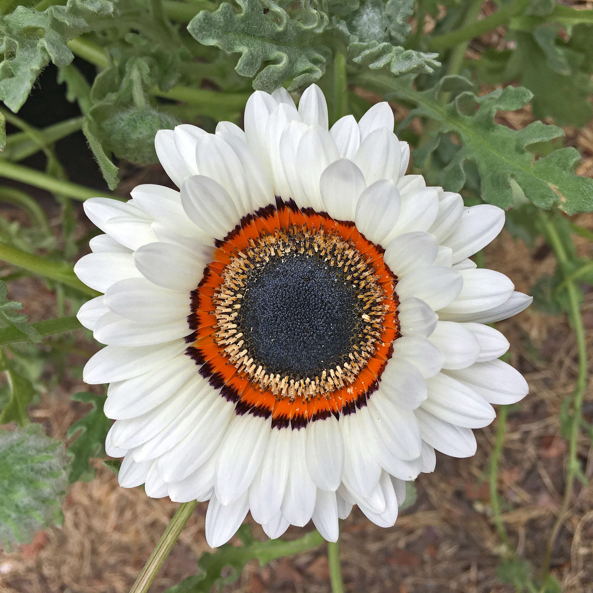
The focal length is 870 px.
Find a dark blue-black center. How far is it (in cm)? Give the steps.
Pixel: (299, 315)
Edges: (269, 261), (328, 369)
Apparent size = √((328 - 269)² + (369 - 261)²) = 123 px
Actual size ≈ 2.1 cm
Depth = focal length × actual size / apparent size = 870 × 2.1 / 123 = 14.9 cm
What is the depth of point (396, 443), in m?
0.131
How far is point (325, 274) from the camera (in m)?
0.145
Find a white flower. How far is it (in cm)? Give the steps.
Pixel: (295, 319)
Edges: (220, 544), (320, 92)
Apparent size = √((320 - 220)² + (544 - 92)²) = 463 px
Actual size ≈ 7.2 cm
Depth = focal length × actual size / apparent size = 870 × 7.2 / 463 = 13.5 cm
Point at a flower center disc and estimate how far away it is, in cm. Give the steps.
Pixel: (294, 314)
Edges: (253, 412), (335, 222)
Apparent size = √((335 - 253)² + (412 - 222)²) = 207 px
Actual size ≈ 3.5 cm
Depth = focal length × actual size / apparent size = 870 × 3.5 / 207 = 14.7 cm
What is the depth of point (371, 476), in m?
0.133
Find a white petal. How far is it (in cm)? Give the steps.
Pixel: (128, 362)
Edges: (82, 373), (185, 346)
Apparent size = √((185 - 82)² + (373 - 346)²) = 106 px
Actual size ≈ 1.7 cm
Depth = focal length × actual size / apparent size = 870 × 1.7 / 106 = 14.0 cm
